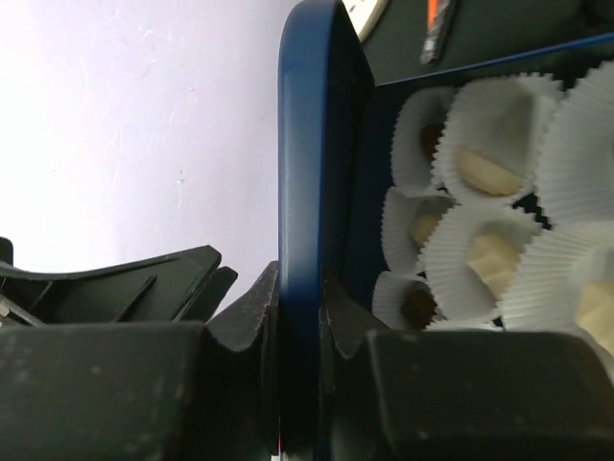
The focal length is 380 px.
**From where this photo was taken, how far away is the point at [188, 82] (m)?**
About 0.530 m

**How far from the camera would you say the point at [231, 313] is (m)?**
About 0.093 m

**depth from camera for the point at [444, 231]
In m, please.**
About 0.215 m

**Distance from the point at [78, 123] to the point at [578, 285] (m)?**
About 0.563 m

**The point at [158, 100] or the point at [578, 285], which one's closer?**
The point at [578, 285]

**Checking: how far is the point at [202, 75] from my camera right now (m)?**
About 0.535 m

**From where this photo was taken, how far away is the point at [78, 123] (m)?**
About 0.494 m

